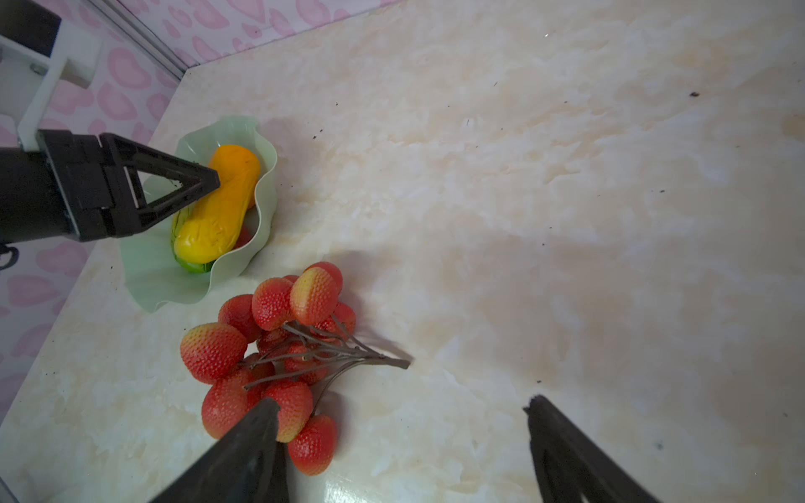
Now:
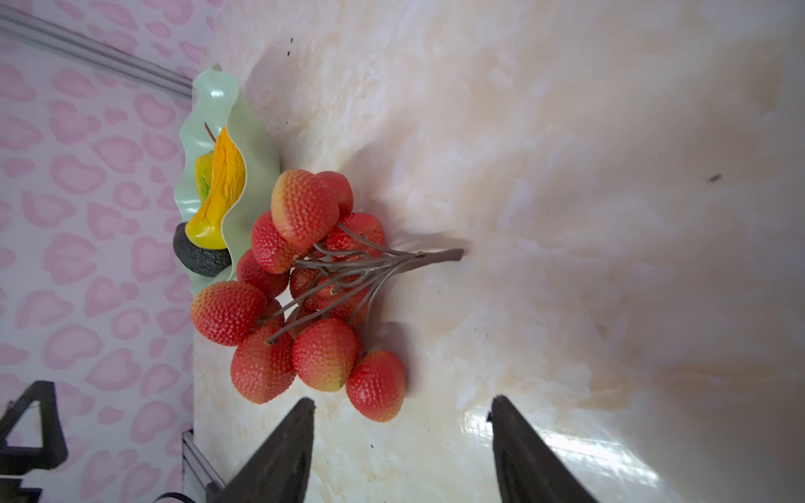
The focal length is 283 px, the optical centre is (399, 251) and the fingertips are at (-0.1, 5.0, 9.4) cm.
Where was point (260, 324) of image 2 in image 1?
[237, 367]
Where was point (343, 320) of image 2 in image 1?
[308, 385]
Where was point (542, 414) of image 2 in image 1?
[428, 490]
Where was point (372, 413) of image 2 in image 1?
[306, 466]
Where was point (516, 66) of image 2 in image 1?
[470, 269]
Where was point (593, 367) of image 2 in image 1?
[465, 465]
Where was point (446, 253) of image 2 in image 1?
[399, 361]
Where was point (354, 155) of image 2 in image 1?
[347, 251]
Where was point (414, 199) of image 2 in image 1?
[385, 310]
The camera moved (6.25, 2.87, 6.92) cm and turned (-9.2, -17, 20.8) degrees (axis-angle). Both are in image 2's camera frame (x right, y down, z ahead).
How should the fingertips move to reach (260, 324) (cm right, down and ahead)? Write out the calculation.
In image 1: (237, 367)
Lens distortion: small
With the camera's turn undone = (237, 367) rotated by (9.2, 17, -20.8) degrees = (374, 338)
Disparity in x = 374 - 260 = 114 px
Pixels from centre = 374 - 399 = -25 px
Depth = (focal length · move right - pixels from centre · move ahead) / disparity = (283 · 6.25 - (-25) · 6.92) / 114 = (1768.75 - (-173)) / 114 = 1941.75 / 114 = 17.0 cm
Right of the camera ≈ -8.3 cm
Down from the camera ≈ 4.1 cm
From the fingertips = (right, down, depth) - fingertips = (-8.3, 4.1, 17.0) - (-0.1, 5.0, 9.4) = (-8.2, -0.9, 7.6) cm
Would the fingertips close on that exact spot? no
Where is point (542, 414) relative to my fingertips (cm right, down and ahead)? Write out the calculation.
In image 1: (428, 490)
Lens distortion: small, but non-square pixels can throw off triangulation
Depth by eye ≈ 12.6 cm
Right of the camera ≈ 6.4 cm
Down from the camera ≈ 6.8 cm
From the fingertips = (right, down, depth) - fingertips = (6.4, 6.8, 12.6) - (-0.1, 5.0, 9.4) = (6.5, 1.8, 3.2) cm
Would the fingertips close on that exact spot? no
